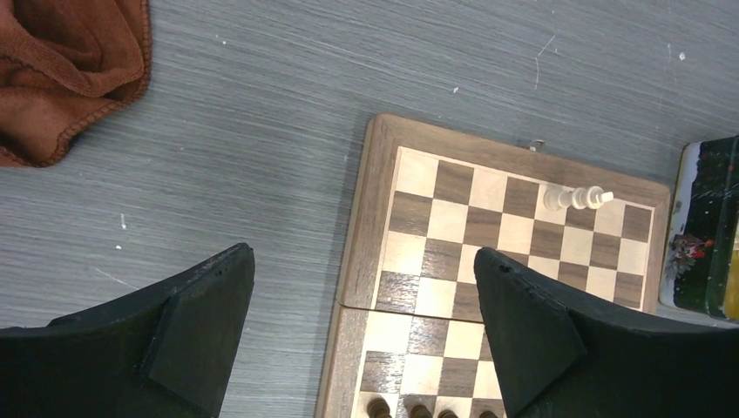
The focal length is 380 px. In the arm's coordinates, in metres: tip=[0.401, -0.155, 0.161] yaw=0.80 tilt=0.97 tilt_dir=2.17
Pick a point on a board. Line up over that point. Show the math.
Board: pixel (452, 187)
Going straight down, the gripper lands at: (314, 247)
Gap right in the image ≈ 0.102 m
Gap up in the image ≈ 0.044 m
Image right, in the arm's axes = (cos(yaw), sin(yaw)) = (cos(0.80), sin(0.80)) = (0.697, 0.717)
Image up, in the arm's axes = (-sin(yaw), cos(yaw)) = (-0.717, 0.697)
Move = gap right × image right + gap up × image up = 0.102 × (0.697, 0.717) + 0.044 × (-0.717, 0.697) = (0.040, 0.104) m
New position = tip + move = (0.401, -0.155) + (0.040, 0.104) = (0.441, -0.051) m
Distance to move = √(0.040² + 0.104²) = 0.111 m
Lined up to begin with (within 0.02 m)? 0.111 ≥ 0.02, so no
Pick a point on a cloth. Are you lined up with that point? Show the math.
Cloth: pixel (75, 43)
Going straight down, the gripper lands at: (314, 247)
Gap right in the image ≈ -0.155 m
Gap up in the image ≈ 0.130 m
Image right, in the arm's axes = (cos(yaw), sin(yaw)) = (cos(0.80), sin(0.80)) = (0.697, 0.717)
Image up, in the arm's axes = (-sin(yaw), cos(yaw)) = (-0.717, 0.697)
Move = gap right × image right + gap up × image up = -0.155 × (0.697, 0.717) + 0.130 × (-0.717, 0.697) = (-0.201, -0.021) m
New position = tip + move = (0.401, -0.155) + (-0.201, -0.021) = (0.200, -0.176) m
Distance to move = √((-0.201)² + (-0.021)²) = 0.202 m
Lined up (within 0.02 m)? 0.202 ≥ 0.02, so no
